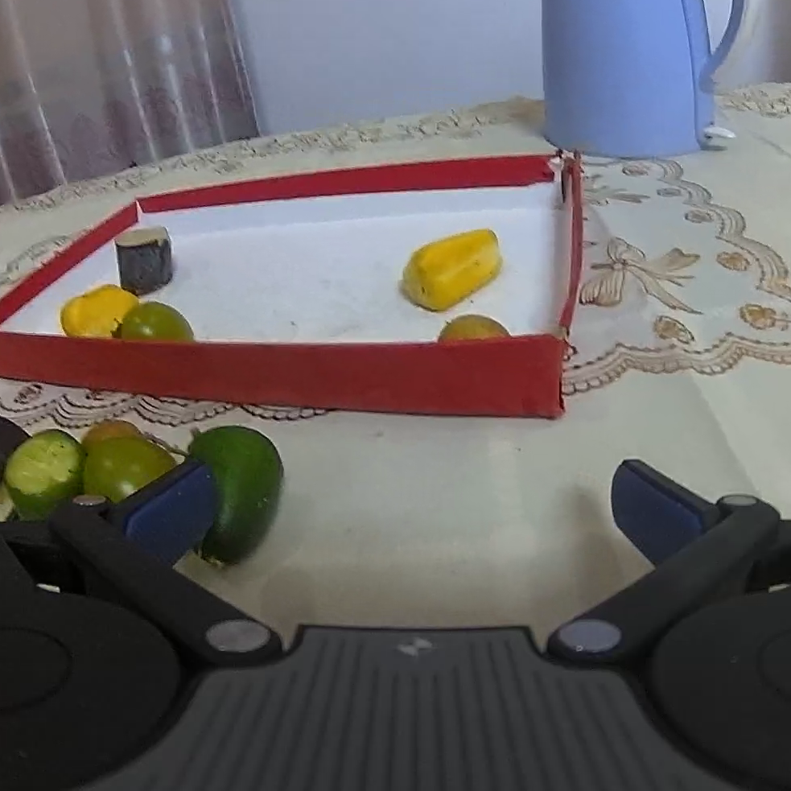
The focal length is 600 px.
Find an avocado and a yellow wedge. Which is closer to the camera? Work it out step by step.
Avocado: at (240, 492), depth ~ 16.1 cm
Yellow wedge: at (453, 267), depth ~ 26.8 cm
Compare the depths: 16.1 < 26.8
Closer: avocado
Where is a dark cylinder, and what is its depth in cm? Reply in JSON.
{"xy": [145, 261], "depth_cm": 32.6}
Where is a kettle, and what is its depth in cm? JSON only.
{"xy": [626, 18], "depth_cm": 39.4}
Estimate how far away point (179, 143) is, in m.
1.26
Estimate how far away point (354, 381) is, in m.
0.21
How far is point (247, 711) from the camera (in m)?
0.04
